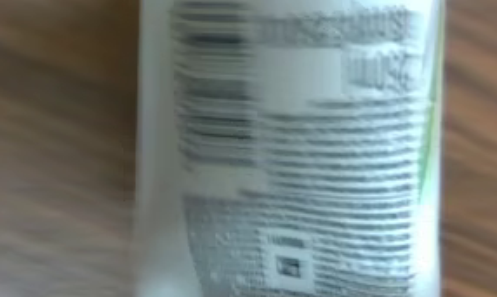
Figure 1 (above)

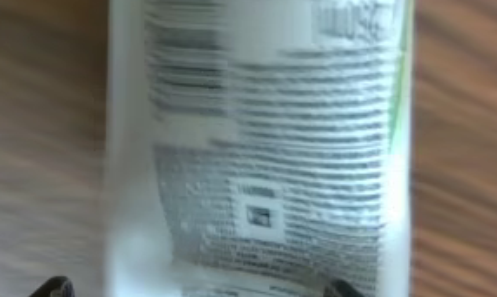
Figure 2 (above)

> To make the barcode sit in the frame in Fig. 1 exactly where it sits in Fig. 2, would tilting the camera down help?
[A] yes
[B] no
A
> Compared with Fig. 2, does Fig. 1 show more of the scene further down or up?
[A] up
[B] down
A
